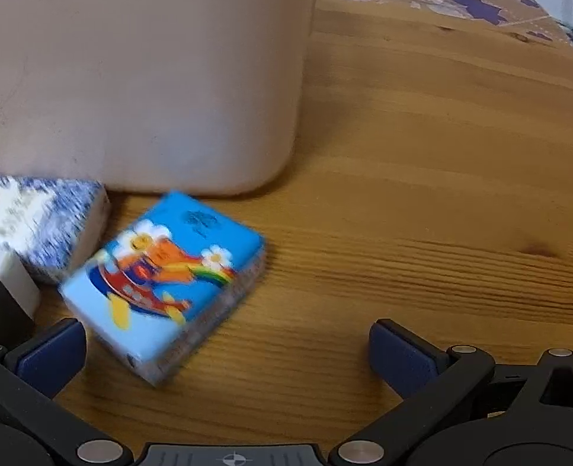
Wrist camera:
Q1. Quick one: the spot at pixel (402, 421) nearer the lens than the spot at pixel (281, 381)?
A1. yep

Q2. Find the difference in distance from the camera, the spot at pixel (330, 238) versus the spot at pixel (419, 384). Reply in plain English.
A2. Close to 8.6 cm.

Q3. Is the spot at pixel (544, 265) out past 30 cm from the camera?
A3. nope

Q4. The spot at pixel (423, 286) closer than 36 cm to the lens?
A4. yep

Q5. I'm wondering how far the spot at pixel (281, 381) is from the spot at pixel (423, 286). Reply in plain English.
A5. That's roughly 7.1 cm.

